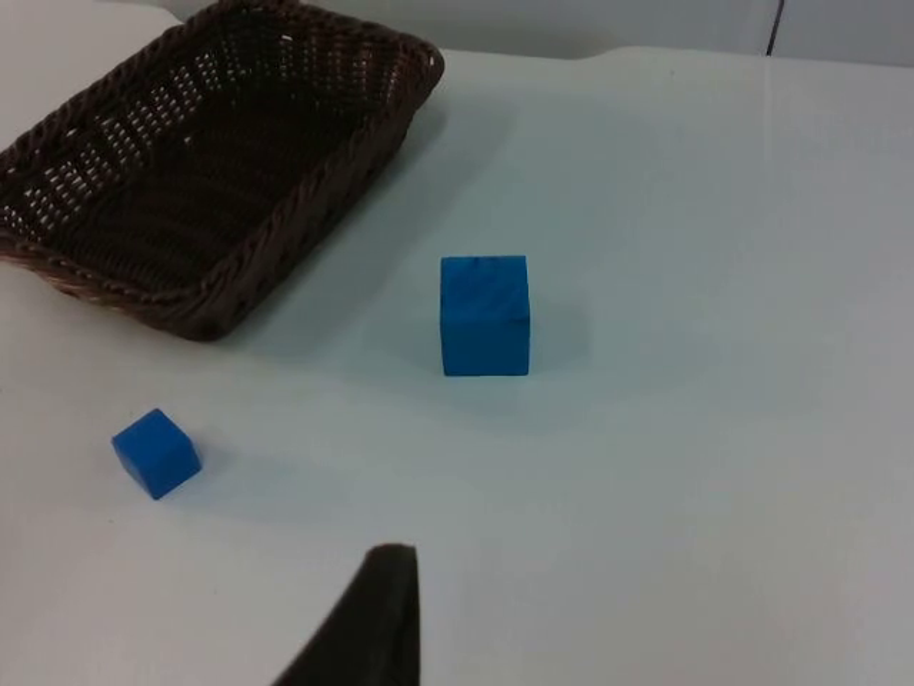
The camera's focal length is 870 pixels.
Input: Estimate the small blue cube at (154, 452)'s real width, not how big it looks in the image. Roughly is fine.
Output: 4 cm.
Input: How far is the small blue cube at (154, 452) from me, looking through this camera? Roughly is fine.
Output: 44 cm.
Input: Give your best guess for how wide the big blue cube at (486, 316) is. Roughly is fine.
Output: 5 cm.
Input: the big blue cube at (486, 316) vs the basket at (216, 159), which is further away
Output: The basket.
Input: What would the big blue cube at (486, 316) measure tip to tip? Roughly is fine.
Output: 7 cm.
